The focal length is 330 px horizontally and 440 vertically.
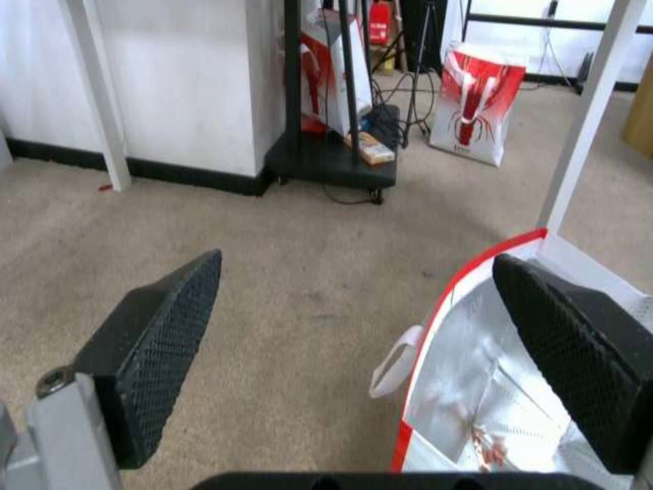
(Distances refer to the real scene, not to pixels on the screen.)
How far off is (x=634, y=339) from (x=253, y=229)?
2.853 ft

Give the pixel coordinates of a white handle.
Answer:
(395, 364)

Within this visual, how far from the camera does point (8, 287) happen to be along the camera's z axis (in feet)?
2.296

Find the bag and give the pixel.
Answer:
(469, 368)

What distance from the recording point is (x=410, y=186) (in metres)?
1.131

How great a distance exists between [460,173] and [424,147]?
22.1 cm

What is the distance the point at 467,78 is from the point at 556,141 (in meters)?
0.669

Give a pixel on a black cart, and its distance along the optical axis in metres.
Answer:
(334, 160), 1.050 metres

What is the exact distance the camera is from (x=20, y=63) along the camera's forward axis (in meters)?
0.999

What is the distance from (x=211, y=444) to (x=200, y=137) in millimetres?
717

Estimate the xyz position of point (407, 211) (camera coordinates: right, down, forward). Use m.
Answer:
(0.242, -0.082, 1.003)

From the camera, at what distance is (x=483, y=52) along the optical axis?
4.034 ft

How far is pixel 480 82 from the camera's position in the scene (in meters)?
1.213

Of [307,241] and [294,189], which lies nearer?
[307,241]

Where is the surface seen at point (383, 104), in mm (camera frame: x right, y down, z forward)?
(245, -474, 1448)

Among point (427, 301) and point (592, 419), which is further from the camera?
point (427, 301)

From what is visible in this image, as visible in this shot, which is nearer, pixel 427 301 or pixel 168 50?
pixel 427 301

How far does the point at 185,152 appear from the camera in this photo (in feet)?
3.329

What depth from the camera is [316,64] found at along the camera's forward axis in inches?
40.38

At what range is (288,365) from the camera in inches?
23.37
